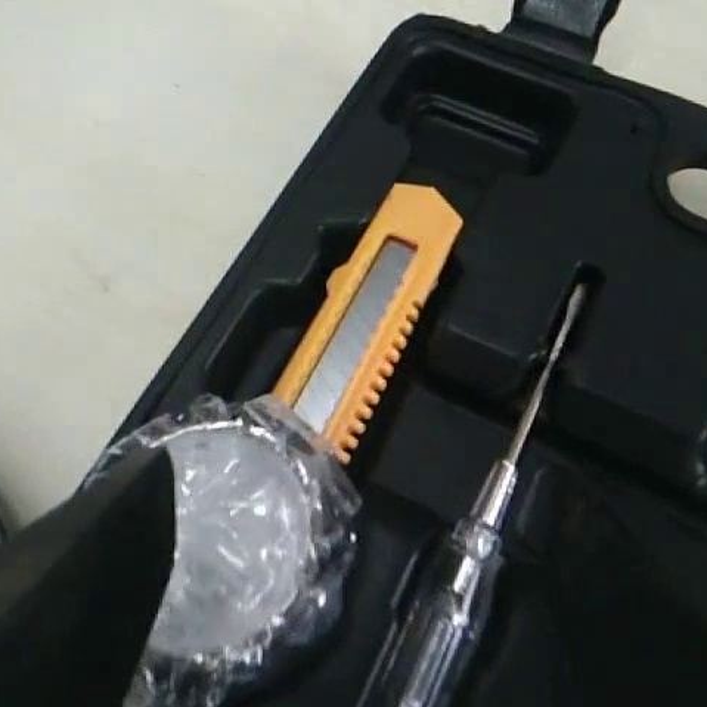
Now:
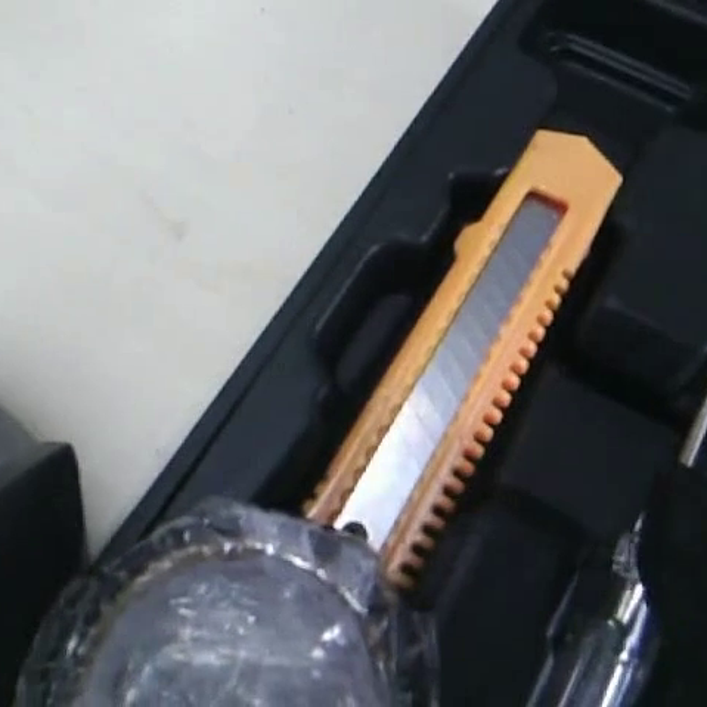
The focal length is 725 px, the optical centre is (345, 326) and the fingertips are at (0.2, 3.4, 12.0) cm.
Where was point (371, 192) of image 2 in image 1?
[254, 243]
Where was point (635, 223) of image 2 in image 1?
[472, 259]
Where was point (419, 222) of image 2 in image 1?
[295, 267]
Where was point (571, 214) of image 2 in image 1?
[420, 254]
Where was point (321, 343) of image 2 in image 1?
[211, 377]
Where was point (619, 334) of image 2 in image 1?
[458, 352]
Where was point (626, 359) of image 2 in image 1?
[469, 372]
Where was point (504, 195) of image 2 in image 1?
[366, 240]
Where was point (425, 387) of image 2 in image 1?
[298, 406]
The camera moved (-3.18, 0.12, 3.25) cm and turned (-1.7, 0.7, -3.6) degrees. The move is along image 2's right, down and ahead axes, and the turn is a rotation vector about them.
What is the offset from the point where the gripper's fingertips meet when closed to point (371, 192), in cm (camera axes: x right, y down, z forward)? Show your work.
Same point in image 1: (254, 243)
Lens distortion: small
With the camera's turn undone = (254, 243) rotated by (1.7, -0.7, 3.6) degrees = (251, 215)
Parallax in x = 251 − 371 = -120 px
Pixels from centre = 251 − 345 = -94 px
Depth = (focal length × move right − pixels from centre × move ahead) / parallax = (725 × (-3.18) − (-94) × 3.25) / (-120) = (-2305.5 − (-305.5)) / (-120) = -2000 / (-120) = 16.7 cm
Right of the camera = (x − centre x) × depth / focal length = (371 − 345) × 16.7 / 725 = 0.6 cm
Down from the camera = (y − centre y) × depth / focal length = (192 − 326) × 16.7 / 725 = -3.1 cm
From the fingertips = (right, down, depth) − fingertips = (0.6, -3.1, 16.7) − (0.2, 3.4, 12.0) = (0.4, -6.5, 4.7) cm
Between the fingers? no
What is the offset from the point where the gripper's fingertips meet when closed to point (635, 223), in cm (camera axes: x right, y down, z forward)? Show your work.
Same point in image 1: (472, 259)
Lens distortion: small
With the camera's turn undone = (472, 259) rotated by (1.7, -0.7, 3.6) degrees = (468, 245)
Parallax in x = 468 − 635 = -167 px
Pixels from centre = 468 − 345 = 123 px
Depth = (focal length × move right − pixels from centre × move ahead) / parallax = (725 × (-3.18) − 123 × 3.25) / (-167) = (-2305.5 − 399.75) / (-167) = -2705.25 / (-167) = 16.2 cm
Right of the camera = (x − centre x) × depth / focal length = (635 − 345) × 16.2 / 725 = 6.5 cm
Down from the camera = (y − centre y) × depth / focal length = (223 − 326) × 16.2 / 725 = -2.3 cm
From the fingertips = (right, down, depth) − fingertips = (6.5, -2.3, 16.2) − (0.2, 3.4, 12.0) = (6.3, -5.7, 4.2) cm
Between the fingers? no
